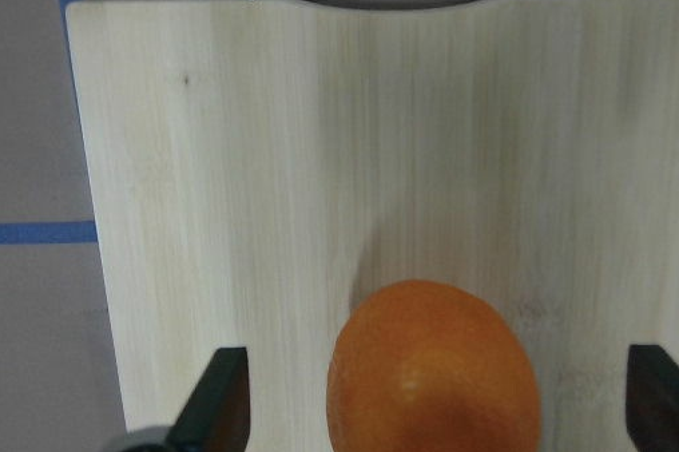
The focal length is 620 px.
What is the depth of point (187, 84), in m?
0.232
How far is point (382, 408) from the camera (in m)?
0.189
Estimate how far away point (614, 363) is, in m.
0.256
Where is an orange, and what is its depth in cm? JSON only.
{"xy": [432, 379], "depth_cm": 19.0}
